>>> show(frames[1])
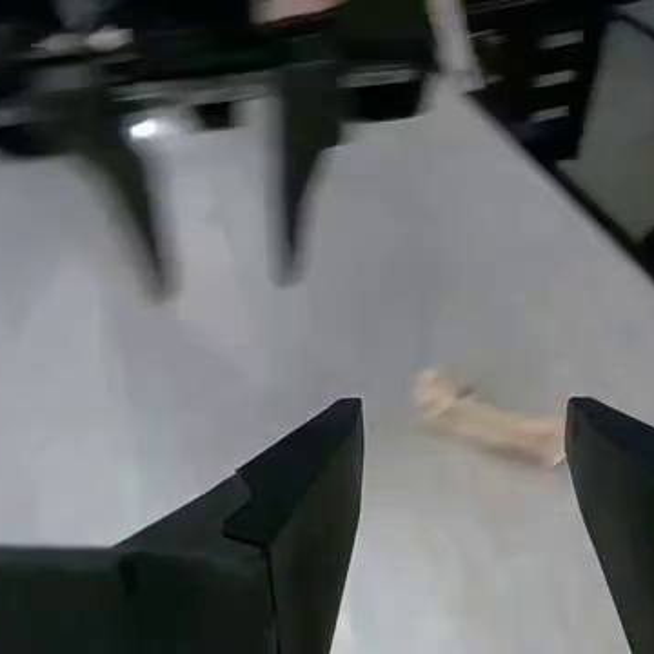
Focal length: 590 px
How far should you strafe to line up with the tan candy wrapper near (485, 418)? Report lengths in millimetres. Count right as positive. 25
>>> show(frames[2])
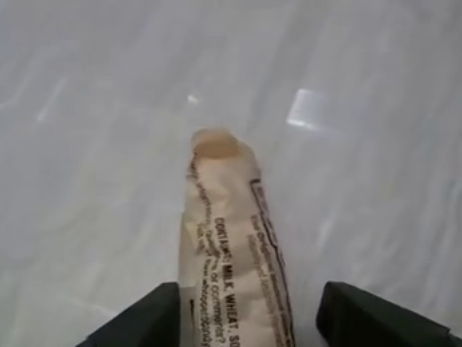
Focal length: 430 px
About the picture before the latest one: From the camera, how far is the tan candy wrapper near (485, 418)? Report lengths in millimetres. 287
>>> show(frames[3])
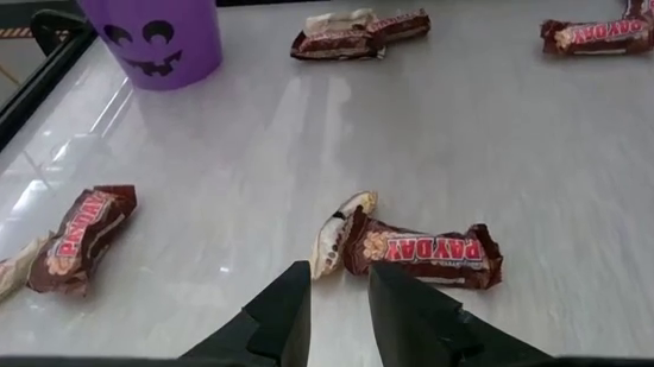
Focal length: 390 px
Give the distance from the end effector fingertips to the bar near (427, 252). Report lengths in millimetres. 141
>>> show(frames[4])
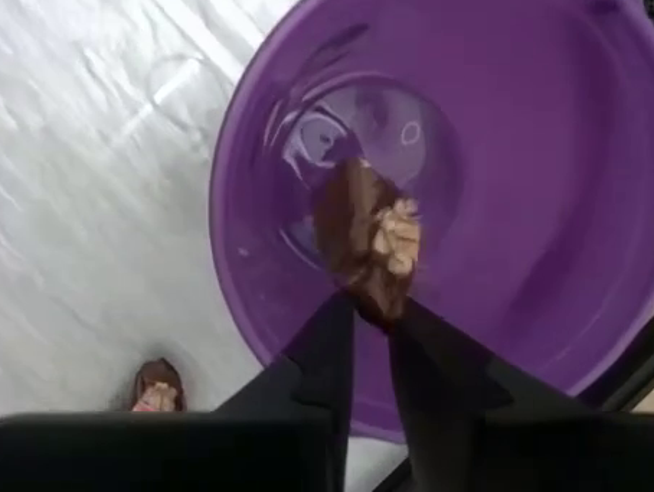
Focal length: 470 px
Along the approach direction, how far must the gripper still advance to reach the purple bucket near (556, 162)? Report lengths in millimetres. 76
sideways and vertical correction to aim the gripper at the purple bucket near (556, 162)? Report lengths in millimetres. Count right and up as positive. [75, 20]
